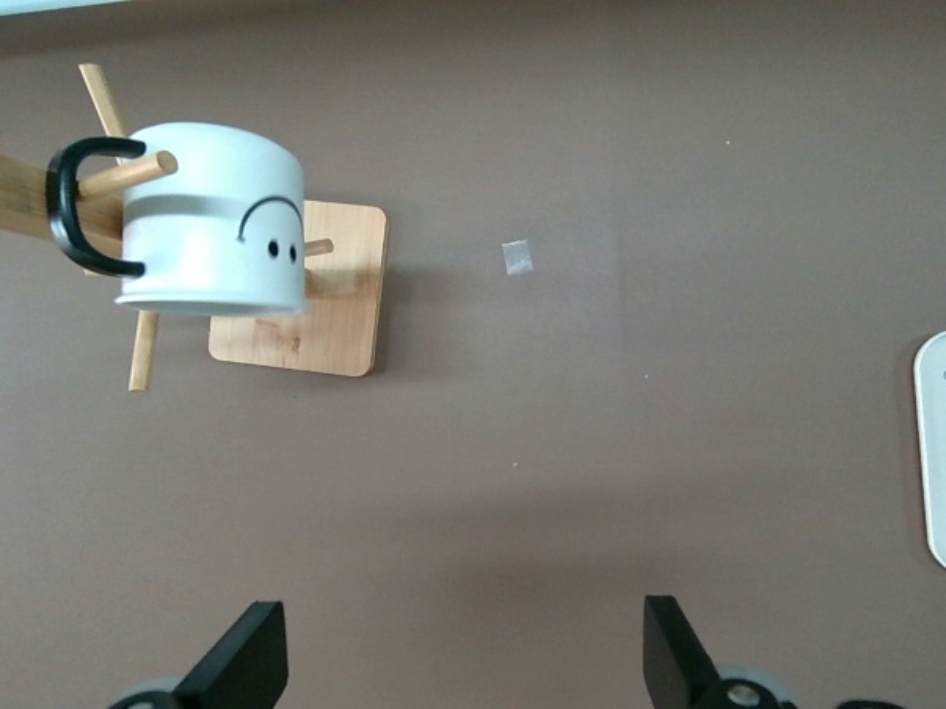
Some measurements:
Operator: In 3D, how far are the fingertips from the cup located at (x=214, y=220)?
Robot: 22.8 cm.
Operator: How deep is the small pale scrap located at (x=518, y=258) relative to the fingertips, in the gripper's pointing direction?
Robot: 41.4 cm.
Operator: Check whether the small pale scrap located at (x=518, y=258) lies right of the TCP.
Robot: Yes.
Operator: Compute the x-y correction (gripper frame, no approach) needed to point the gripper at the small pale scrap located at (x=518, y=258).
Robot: Right: 2.0 cm, up: 14.3 cm.
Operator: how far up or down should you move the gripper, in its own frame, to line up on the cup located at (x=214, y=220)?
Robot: Up: 12.9 cm.
